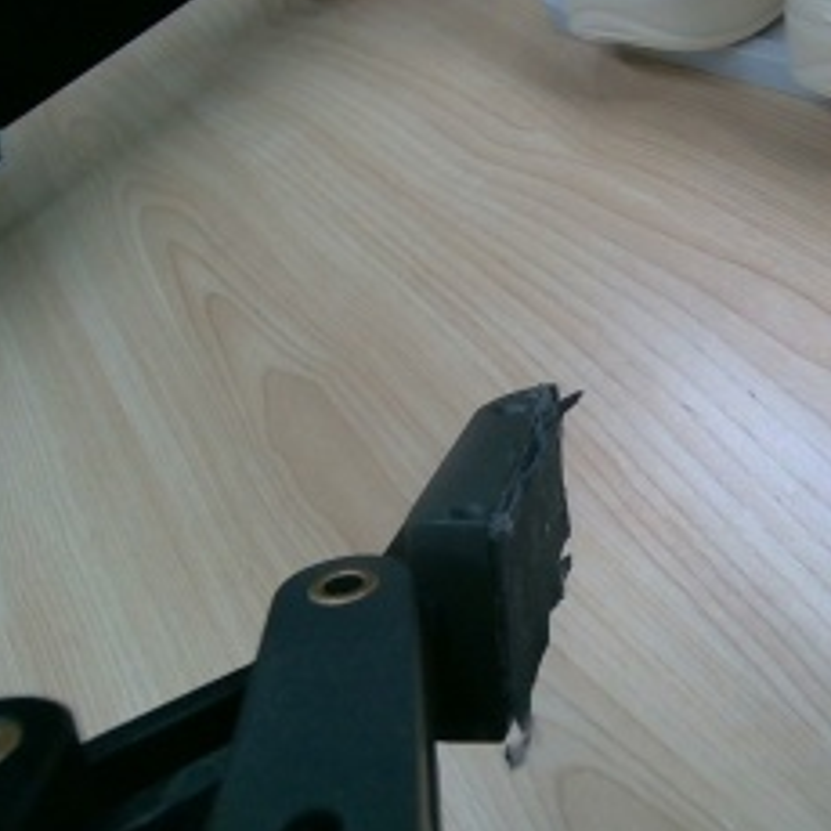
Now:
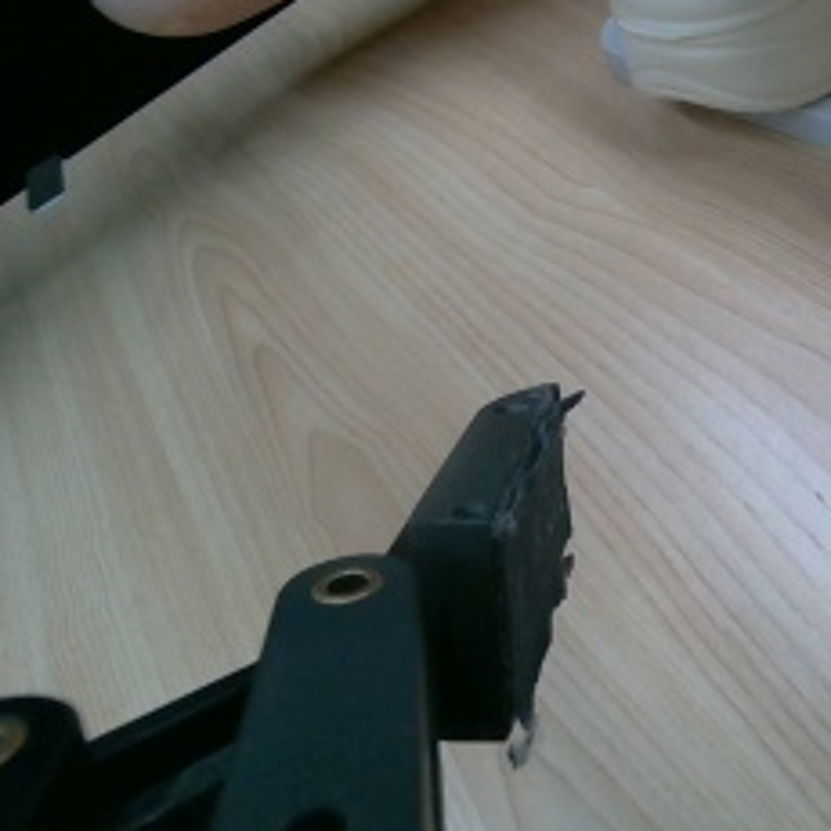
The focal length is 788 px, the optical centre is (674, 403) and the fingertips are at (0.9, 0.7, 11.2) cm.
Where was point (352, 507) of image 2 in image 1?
[308, 434]
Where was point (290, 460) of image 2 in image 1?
[245, 396]
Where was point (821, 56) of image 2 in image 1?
out of view
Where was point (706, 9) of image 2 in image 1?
out of view
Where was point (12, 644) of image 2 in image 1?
out of view
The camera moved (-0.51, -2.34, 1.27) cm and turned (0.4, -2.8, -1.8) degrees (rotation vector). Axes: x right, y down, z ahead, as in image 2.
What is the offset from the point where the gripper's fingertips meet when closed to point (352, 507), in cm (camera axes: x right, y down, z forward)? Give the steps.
In image 1: (308, 434)
Lens distortion: small
With the camera's turn undone = (308, 434) rotated by (-0.4, 2.8, 1.8) degrees = (353, 428)
Shift in y = 428 - 507 = -79 px
Pixels from centre = 428 - 403 = 25 px
Depth = (focal length × move down - pixels from centre × move ahead) / shift = (788 × (-2.34) - 25 × 1.27) / (-79) = (-1843.92 - 31.75) / (-79) = -1875.67 / (-79) = 23.7 cm
Right of the camera = (x - centre x) × depth / focal length = (352 - 674) × 23.7 / 788 = -9.7 cm
Down from the camera = (y - centre y) × depth / focal length = (507 - 403) × 23.7 / 788 = 3.1 cm
From the fingertips = (right, down, depth) - fingertips = (-9.7, 3.1, 23.7) - (0.9, 0.7, 11.2) = (-10.6, 2.4, 12.5) cm
If I closed now, would that point be between the fingertips? no
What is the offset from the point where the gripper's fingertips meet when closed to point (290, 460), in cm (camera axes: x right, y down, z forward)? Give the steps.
In image 1: (245, 396)
Lens distortion: small
With the camera's turn undone = (245, 396) rotated by (-0.4, 2.8, 1.8) degrees = (294, 389)
Shift in y = 389 - 460 = -71 px
Pixels from centre = 389 - 403 = -14 px
Depth = (focal length × move down - pixels from centre × move ahead) / shift = (788 × (-2.34) - (-14) × 1.27) / (-71) = (-1843.92 - (-17.78)) / (-71) = -1826.14 / (-71) = 25.7 cm
Right of the camera = (x - centre x) × depth / focal length = (290 - 674) × 25.7 / 788 = -12.5 cm
Down from the camera = (y - centre y) × depth / focal length = (460 - 403) × 25.7 / 788 = 1.9 cm
From the fingertips = (right, down, depth) - fingertips = (-12.5, 1.9, 25.7) - (0.9, 0.7, 11.2) = (-13.4, 1.2, 14.5) cm
If I closed now, would that point be between the fingertips? no
